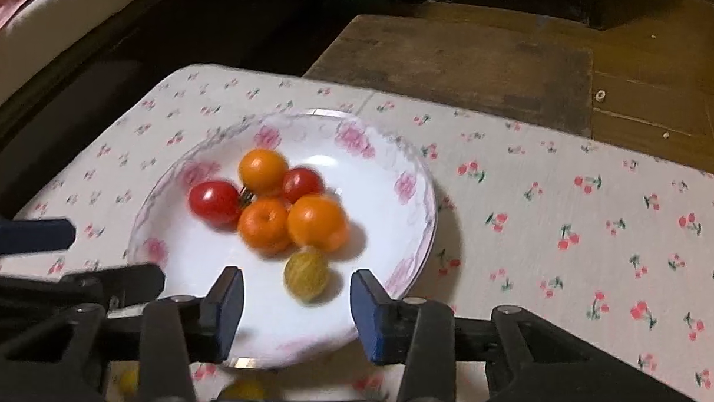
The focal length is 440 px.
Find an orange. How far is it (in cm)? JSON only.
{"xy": [315, 220], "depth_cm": 24.3}
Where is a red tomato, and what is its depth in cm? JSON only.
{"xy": [214, 202], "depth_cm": 27.8}
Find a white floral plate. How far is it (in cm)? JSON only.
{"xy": [384, 185], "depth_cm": 27.3}
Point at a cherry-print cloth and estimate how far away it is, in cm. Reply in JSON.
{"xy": [639, 252], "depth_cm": 20.0}
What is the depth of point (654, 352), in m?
0.159
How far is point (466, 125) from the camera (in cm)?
30.4
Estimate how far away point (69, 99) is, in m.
0.414
